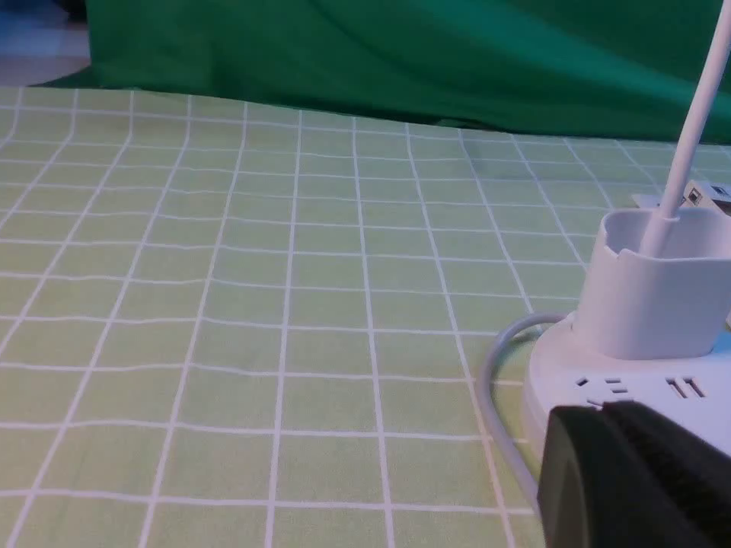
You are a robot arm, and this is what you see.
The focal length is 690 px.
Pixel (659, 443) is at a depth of 10 centimeters.
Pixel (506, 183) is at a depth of 53 centimeters.
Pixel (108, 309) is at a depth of 38 centimeters.
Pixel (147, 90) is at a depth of 62 centimeters.
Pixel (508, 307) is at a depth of 41 centimeters.
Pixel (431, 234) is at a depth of 47 centimeters.
